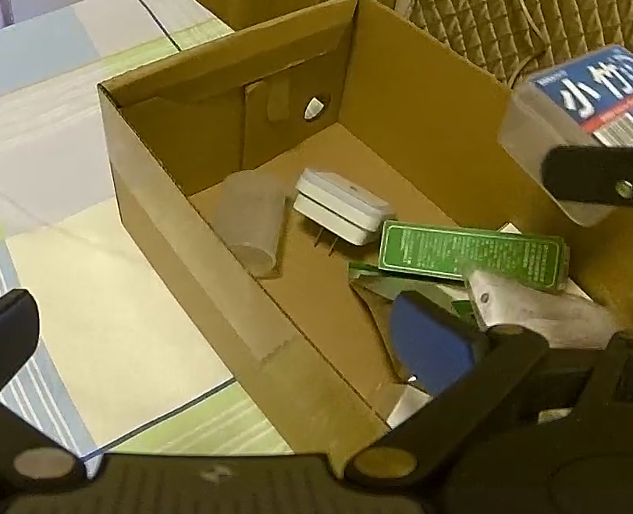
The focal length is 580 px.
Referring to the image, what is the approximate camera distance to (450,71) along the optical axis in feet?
1.21

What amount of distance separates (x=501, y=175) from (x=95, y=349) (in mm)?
289

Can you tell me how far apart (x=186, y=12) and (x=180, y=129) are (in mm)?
281

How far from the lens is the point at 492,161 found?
384 mm

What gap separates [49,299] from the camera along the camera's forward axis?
358mm

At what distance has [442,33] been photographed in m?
0.83

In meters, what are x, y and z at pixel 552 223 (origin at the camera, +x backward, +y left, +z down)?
(-0.369, -0.159, -0.017)

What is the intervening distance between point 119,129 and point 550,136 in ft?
0.72

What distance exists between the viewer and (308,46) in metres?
0.39

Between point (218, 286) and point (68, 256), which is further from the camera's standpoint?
point (68, 256)

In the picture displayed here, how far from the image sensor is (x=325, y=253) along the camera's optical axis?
413 millimetres

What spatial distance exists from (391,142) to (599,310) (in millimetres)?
220

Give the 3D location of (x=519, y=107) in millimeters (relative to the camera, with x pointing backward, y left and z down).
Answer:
(-199, -75, -51)

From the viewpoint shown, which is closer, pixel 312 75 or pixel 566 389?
pixel 566 389

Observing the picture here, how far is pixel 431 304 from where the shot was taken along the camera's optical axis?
0.444ft

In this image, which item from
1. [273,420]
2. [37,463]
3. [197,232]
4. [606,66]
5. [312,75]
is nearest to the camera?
[37,463]

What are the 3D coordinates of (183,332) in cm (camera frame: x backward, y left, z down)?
(-36.2, 8.3, 4.9)

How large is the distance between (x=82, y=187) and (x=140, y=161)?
6.02 inches

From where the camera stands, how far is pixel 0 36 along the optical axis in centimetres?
51.5

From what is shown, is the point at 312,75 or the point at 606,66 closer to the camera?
the point at 606,66

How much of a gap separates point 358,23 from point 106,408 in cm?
31.9

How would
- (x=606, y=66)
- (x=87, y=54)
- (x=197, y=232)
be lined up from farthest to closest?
(x=87, y=54)
(x=197, y=232)
(x=606, y=66)

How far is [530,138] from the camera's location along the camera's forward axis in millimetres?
200
